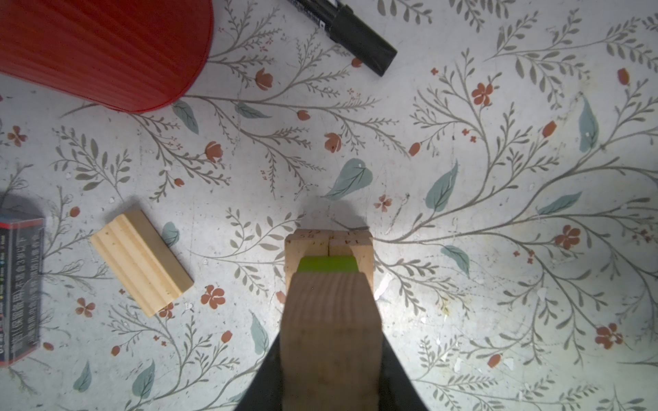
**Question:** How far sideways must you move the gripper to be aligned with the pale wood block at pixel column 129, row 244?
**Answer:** 4.9 inches left

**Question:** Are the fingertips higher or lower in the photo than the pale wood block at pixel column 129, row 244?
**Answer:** lower

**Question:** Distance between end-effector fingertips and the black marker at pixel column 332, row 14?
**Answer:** 6.0 inches

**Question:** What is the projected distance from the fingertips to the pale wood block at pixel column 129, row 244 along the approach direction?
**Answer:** 2.4 inches

